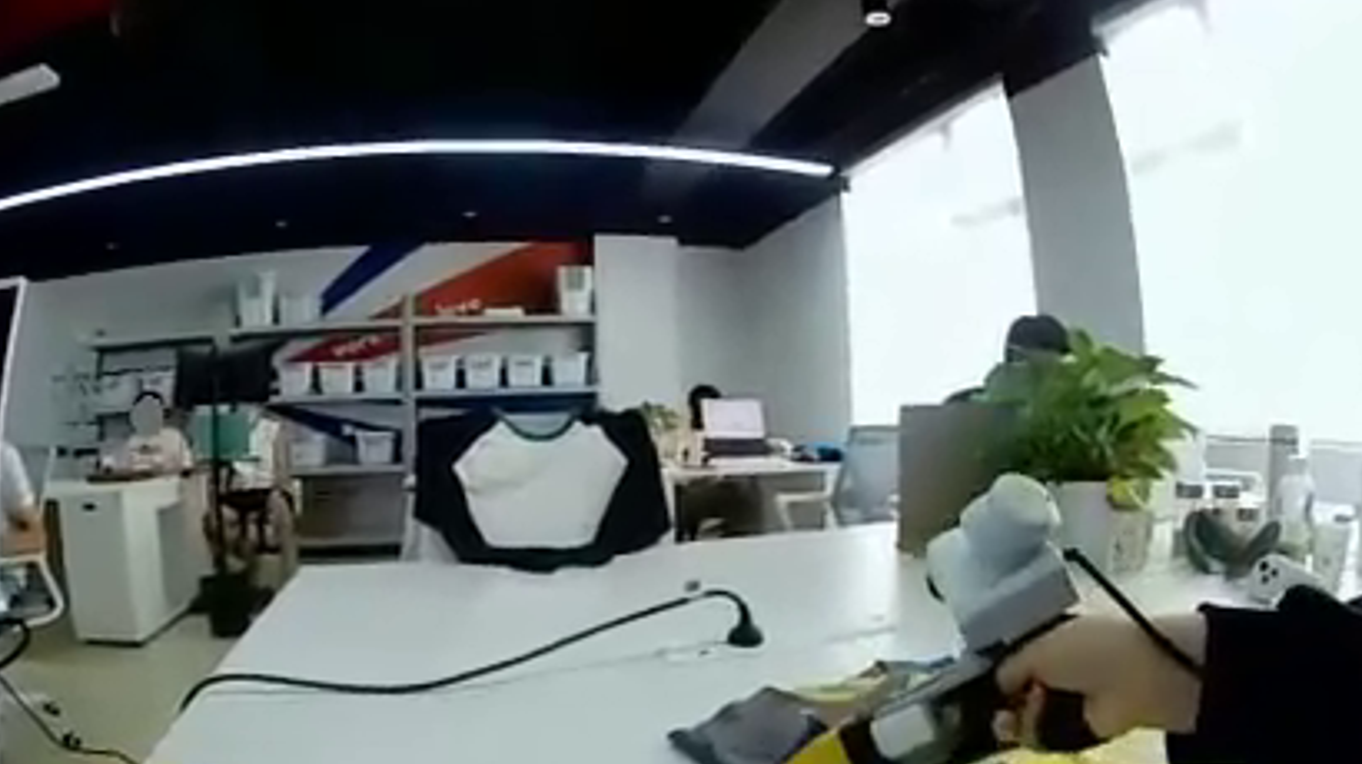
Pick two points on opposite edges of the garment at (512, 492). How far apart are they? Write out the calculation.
Real size ≈ 46.3 cm
Endpoints: (416, 495), (662, 489)
Apparent size = √((662 - 416)² + (495 - 489)²) = 246 px
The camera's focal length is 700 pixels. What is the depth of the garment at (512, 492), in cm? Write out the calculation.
Distance = focal length · real size / apparent size = 700 · 46.3 / 246 = 131.7 cm
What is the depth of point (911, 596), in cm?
83.2
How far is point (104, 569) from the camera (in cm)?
263.6
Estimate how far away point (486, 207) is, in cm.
520.3
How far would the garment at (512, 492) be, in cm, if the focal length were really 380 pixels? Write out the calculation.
Distance = focal length · real size / apparent size = 380 · 46.3 / 246 = 71.5 cm
